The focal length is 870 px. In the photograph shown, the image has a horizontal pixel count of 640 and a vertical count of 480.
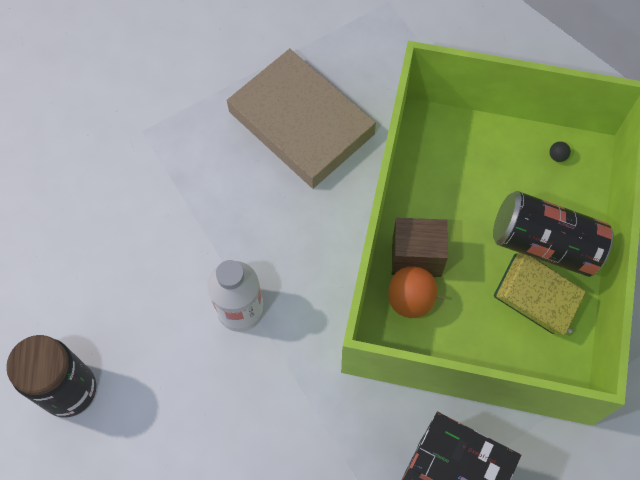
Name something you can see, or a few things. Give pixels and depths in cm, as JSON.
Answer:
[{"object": "bottle", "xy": [236, 295], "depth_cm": 97.2}, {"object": "block", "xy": [420, 244], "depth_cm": 103.3}]

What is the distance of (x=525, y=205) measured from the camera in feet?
3.184

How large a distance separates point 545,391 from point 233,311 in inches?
13.91

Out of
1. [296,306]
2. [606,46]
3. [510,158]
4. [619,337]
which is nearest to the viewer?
[619,337]

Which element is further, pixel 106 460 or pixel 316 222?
pixel 316 222

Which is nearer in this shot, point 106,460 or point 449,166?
point 106,460

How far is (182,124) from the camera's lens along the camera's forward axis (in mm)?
1177

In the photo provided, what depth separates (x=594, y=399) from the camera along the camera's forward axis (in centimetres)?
91.3

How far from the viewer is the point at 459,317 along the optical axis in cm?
106.7

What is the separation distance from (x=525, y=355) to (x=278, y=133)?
0.418 metres

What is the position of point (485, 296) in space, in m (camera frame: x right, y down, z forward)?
(0.205, 0.070, 1.077)

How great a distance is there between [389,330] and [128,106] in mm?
471

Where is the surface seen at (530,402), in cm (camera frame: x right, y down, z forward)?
(23.7, 18.3, 98.1)

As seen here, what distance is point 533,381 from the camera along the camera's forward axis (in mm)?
917

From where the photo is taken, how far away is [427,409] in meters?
1.027

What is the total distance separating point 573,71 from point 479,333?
1.114 feet

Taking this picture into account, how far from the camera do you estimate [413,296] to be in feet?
3.335

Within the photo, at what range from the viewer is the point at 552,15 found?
2000 millimetres
